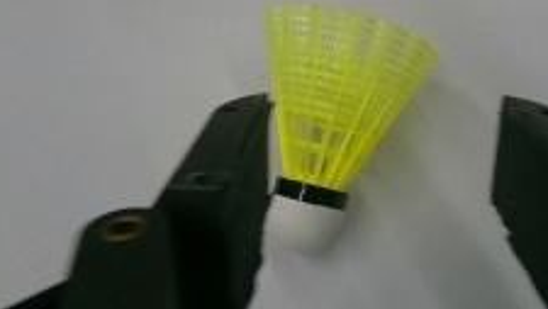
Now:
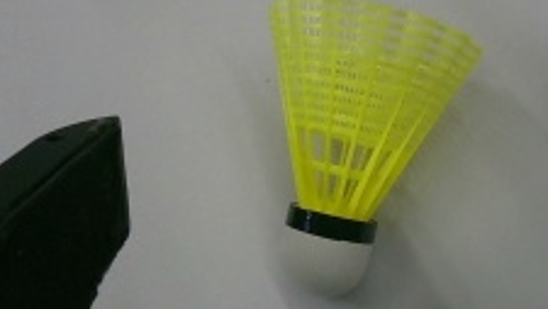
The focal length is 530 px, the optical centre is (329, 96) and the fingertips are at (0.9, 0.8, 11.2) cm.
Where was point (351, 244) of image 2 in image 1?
[328, 209]
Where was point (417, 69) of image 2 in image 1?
[384, 66]
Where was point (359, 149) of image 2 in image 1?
[335, 131]
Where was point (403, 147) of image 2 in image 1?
[371, 130]
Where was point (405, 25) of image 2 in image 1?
[375, 30]
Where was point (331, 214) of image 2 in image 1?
[311, 183]
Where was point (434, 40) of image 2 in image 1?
[399, 43]
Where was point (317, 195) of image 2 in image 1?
[300, 169]
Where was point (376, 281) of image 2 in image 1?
[347, 243]
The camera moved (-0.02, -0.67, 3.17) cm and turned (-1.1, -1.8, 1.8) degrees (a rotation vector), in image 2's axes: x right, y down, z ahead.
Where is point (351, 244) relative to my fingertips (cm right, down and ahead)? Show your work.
Match in image 1: (328, 209)
Lens distortion: small
Without the rotation = (328, 209) rotated by (1.1, 1.8, -1.8) degrees = (348, 198)
Parallax in y = 198 - 244 = -46 px
Pixels from centre = 198 - 96 = 102 px
Depth = (focal length * move down - pixels from centre * move ahead) / parallax = (530 * (-0.67) - 102 * 3.17) / (-46) = (-355.1 - 323.34) / (-46) = -678.44 / (-46) = 14.7 cm
Right of the camera = (x - centre x) * depth / focal length = (351 - 329) * 14.7 / 530 = 0.6 cm
Down from the camera = (y - centre y) * depth / focal length = (244 - 96) * 14.7 / 530 = 4.1 cm
Offset = (right, down, depth) - fingertips = (0.6, 4.1, 14.7) - (0.9, 0.8, 11.2) = (-0.3, 3.3, 3.5) cm
Is that point where the fingertips would close? no
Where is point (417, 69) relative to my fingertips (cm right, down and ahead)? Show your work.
Match in image 1: (384, 66)
Lens distortion: small
Without the rotation = (384, 66) rotated by (1.1, 1.8, -1.8) degrees = (400, 54)
Parallax in x = 400 - 417 = -17 px
Pixels from centre = 400 - 329 = 71 px
Depth = (focal length * move right - pixels from centre * move ahead) / parallax = (530 * (-0.02) - 71 * 3.17) / (-17) = (-10.6 - 225.07) / (-17) = -235.67 / (-17) = 13.9 cm
Right of the camera = (x - centre x) * depth / focal length = (417 - 329) * 13.9 / 530 = 2.3 cm
Down from the camera = (y - centre y) * depth / focal length = (69 - 96) * 13.9 / 530 = -0.7 cm
Offset = (right, down, depth) - fingertips = (2.3, -0.7, 13.9) - (0.9, 0.8, 11.2) = (1.4, -1.5, 2.7) cm
Is that point where the fingertips would close? no
